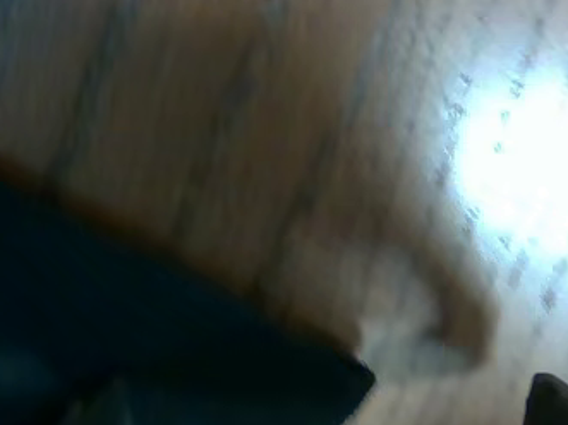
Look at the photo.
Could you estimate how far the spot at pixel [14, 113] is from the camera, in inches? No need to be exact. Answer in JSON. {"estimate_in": 3}
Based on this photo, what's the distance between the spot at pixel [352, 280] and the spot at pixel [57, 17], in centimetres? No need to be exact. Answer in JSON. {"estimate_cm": 6}
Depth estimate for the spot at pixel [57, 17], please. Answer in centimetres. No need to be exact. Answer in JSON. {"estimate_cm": 8}
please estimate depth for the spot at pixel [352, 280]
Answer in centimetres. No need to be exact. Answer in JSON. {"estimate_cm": 9}
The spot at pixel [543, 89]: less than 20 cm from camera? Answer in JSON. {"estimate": true}
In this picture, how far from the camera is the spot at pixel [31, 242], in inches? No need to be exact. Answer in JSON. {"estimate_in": 3}
